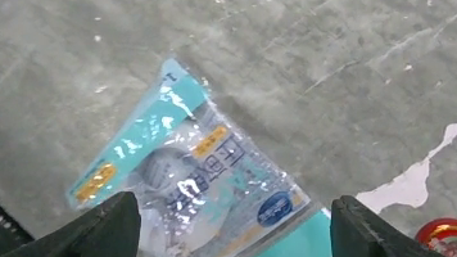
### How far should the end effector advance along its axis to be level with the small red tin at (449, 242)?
13 mm.

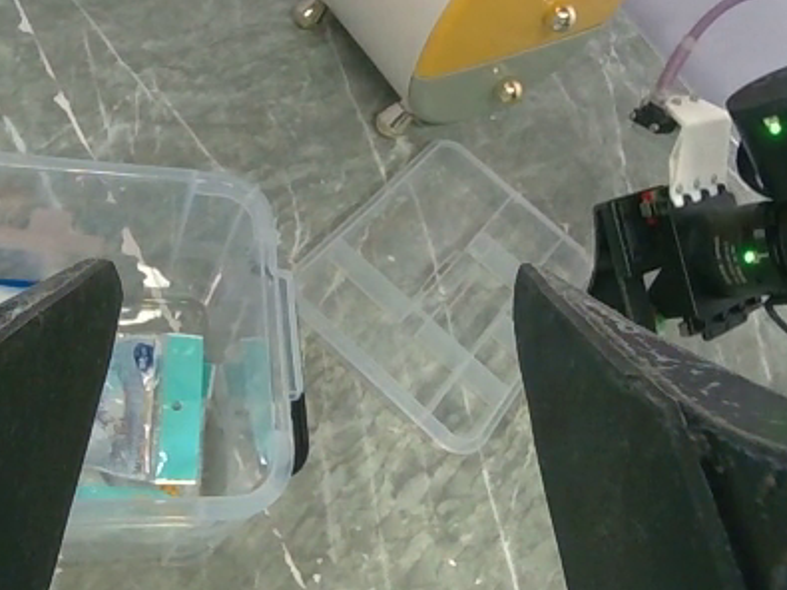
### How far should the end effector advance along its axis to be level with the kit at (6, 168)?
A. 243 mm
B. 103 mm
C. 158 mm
C

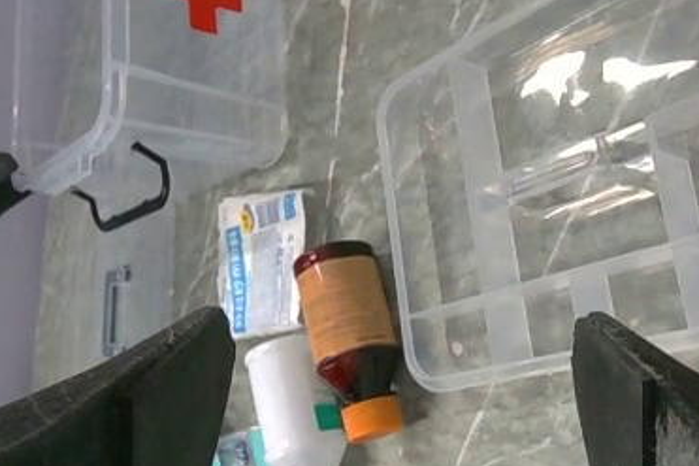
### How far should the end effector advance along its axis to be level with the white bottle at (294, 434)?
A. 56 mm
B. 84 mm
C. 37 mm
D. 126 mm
B

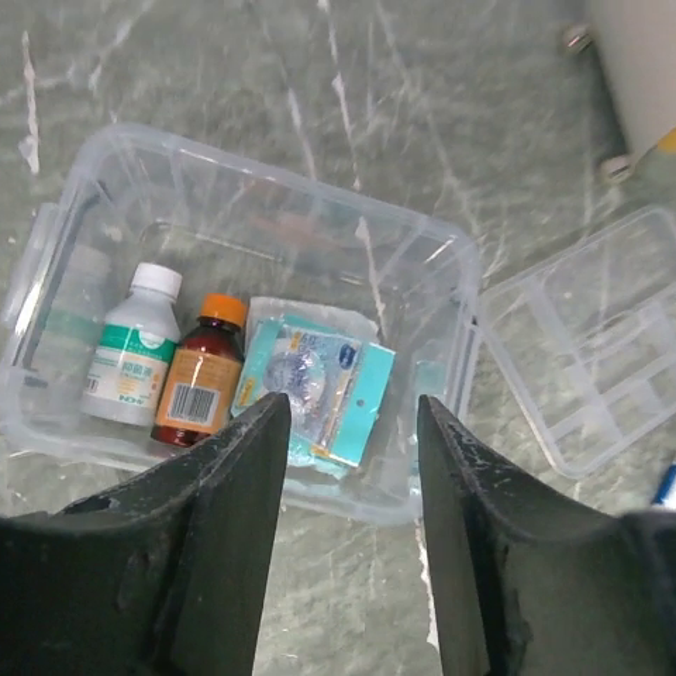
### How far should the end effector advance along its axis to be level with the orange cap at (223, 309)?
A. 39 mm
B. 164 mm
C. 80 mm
B

